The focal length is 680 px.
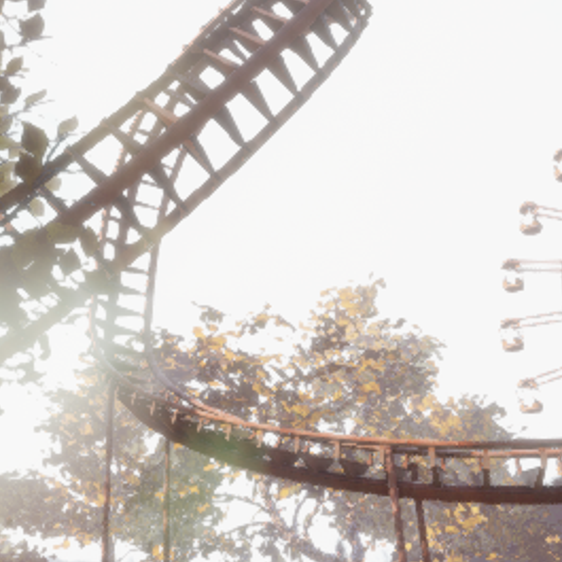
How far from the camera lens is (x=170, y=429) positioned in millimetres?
18265

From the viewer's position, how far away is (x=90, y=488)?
2452 inches

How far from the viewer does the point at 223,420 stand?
53.3 feet

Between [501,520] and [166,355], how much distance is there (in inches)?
1405

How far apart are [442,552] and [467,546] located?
10.3 feet

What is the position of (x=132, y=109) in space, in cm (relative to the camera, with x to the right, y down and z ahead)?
(-288, -324, 1257)

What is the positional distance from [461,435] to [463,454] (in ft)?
235

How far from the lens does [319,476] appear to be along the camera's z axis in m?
15.8

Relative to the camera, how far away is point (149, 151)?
1147 cm

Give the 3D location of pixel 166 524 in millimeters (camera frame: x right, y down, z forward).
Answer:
(-3393, 7004, 19046)

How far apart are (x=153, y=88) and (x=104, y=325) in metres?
11.7

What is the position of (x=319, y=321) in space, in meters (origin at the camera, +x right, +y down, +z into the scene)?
(3.24, 4.18, 71.47)

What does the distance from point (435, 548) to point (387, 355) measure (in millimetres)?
28551

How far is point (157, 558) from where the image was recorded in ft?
155

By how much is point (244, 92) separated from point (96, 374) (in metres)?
65.0

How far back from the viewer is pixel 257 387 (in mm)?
47541

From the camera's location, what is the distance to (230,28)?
13621mm

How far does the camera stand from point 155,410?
1779 cm
